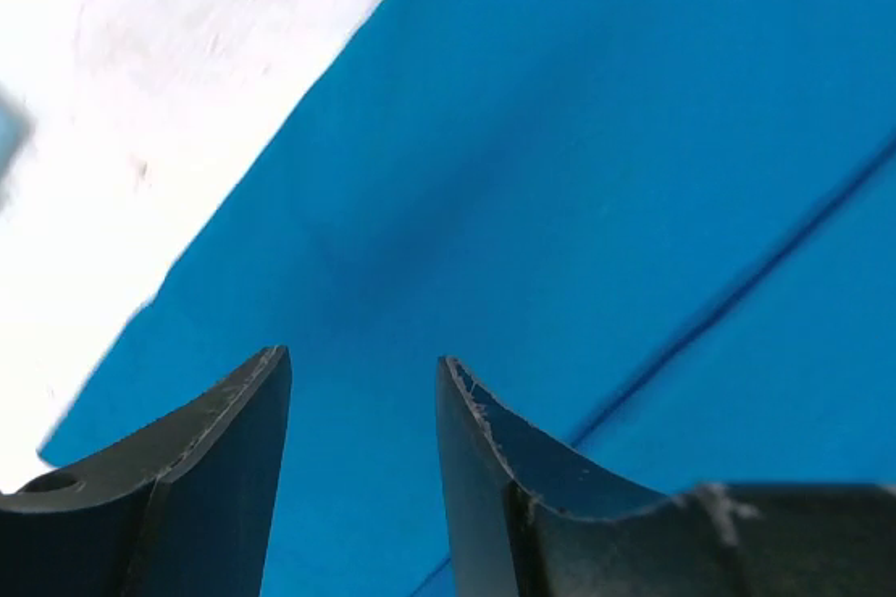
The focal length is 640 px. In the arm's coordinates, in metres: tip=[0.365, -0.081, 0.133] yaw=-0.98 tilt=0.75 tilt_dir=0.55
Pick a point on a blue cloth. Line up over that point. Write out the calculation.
Blue cloth: at (594, 105)
Spot straight below the gripper: (361, 295)
Gap right in the picture: about 0.097 m
Gap up in the picture: about 0.080 m
Picture right, in the arm's axes = (cos(yaw), sin(yaw)) = (cos(-0.98), sin(-0.98)) = (0.557, -0.830)
Picture up, in the arm's axes = (-sin(yaw), cos(yaw)) = (0.830, 0.557)
Move = gap right * picture right + gap up * picture up = 0.097 * (0.557, -0.830) + 0.080 * (0.830, 0.557) = (0.120, -0.036) m
Target = tip + move = (0.365, -0.081) + (0.120, -0.036) = (0.485, -0.117) m
Distance to move = sqrt(0.120^2 + (-0.036)^2) = 0.125 m
Lined up already (within 0.02 m)? 0.125 >= 0.02, so no
